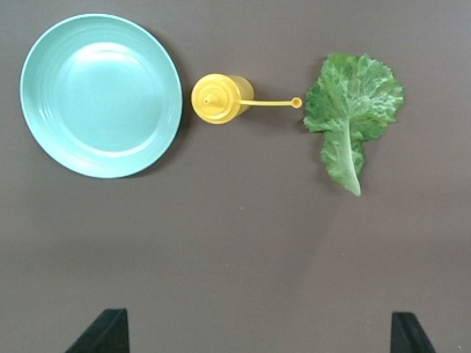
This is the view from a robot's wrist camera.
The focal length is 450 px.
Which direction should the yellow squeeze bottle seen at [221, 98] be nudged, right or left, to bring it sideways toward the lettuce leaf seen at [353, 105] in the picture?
Right.
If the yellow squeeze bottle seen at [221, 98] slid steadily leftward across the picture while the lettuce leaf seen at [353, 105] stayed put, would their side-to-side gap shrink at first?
No.
